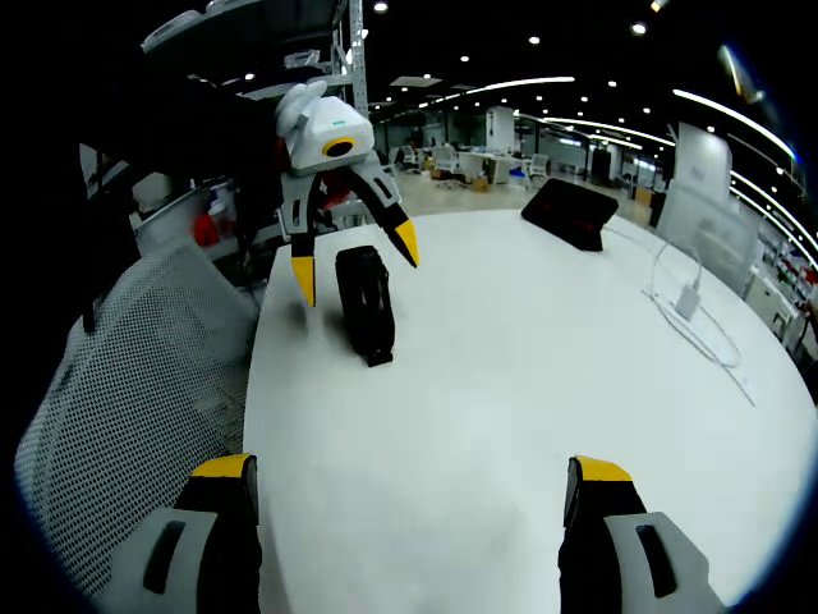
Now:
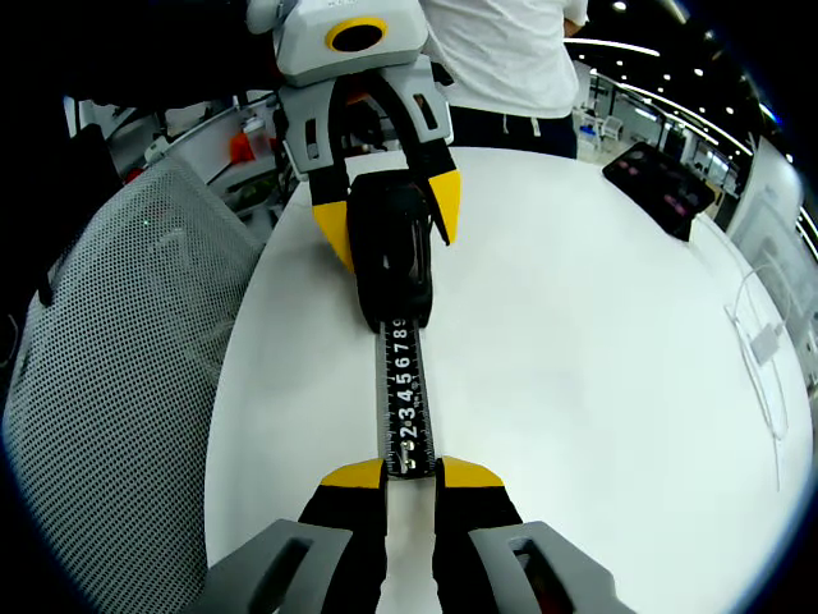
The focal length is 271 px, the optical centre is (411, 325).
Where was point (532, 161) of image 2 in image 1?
[462, 218]
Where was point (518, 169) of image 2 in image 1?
[450, 227]
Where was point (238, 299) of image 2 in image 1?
[240, 357]
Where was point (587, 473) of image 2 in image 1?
[533, 409]
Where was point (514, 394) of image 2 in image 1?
[464, 370]
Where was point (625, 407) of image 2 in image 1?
[552, 365]
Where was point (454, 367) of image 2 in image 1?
[420, 362]
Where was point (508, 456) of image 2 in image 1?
[469, 406]
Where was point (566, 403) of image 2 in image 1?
[504, 369]
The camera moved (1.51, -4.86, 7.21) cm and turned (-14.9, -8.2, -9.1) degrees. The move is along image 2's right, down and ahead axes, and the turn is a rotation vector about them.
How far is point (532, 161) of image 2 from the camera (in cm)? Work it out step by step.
Same point in image 1: (462, 218)
Lens distortion: too large to triangulate
Depth ~ 39.4 cm
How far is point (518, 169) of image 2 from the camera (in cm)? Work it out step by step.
Same point in image 1: (450, 227)
Lens distortion: too large to triangulate
Depth ~ 36.1 cm
